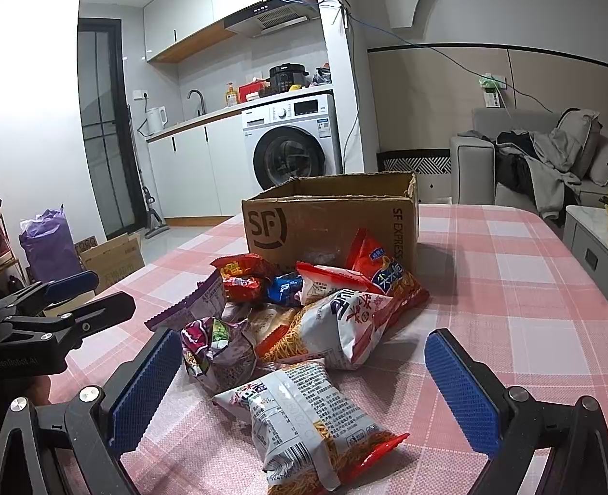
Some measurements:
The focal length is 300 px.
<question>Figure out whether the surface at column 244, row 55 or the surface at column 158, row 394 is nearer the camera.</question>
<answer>the surface at column 158, row 394</answer>
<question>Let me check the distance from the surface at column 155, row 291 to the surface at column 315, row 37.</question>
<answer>2.54 metres</answer>
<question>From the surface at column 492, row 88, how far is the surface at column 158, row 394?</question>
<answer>2.49 metres</answer>
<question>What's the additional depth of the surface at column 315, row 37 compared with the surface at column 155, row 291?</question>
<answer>1.66 metres</answer>
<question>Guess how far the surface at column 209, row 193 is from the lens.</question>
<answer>2.56 metres</answer>
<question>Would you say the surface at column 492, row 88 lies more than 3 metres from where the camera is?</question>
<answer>no</answer>
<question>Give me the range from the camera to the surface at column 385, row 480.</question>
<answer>0.14 metres</answer>
